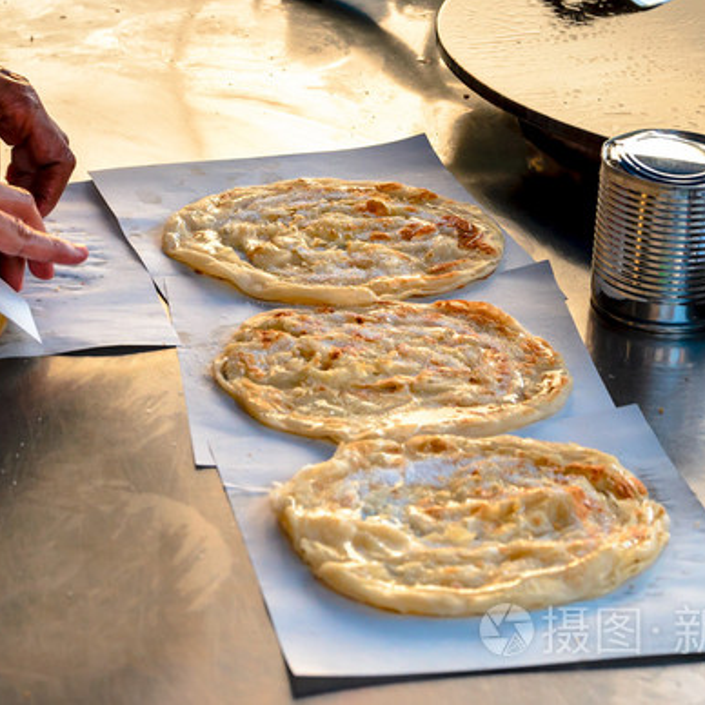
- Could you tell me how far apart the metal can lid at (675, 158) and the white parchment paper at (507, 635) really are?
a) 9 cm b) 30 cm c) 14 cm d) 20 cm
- b
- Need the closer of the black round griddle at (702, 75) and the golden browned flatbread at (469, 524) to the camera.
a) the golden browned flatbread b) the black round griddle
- a
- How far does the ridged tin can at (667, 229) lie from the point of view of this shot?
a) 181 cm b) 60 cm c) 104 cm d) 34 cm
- c
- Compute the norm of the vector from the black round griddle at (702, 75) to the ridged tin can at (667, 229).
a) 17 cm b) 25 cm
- b
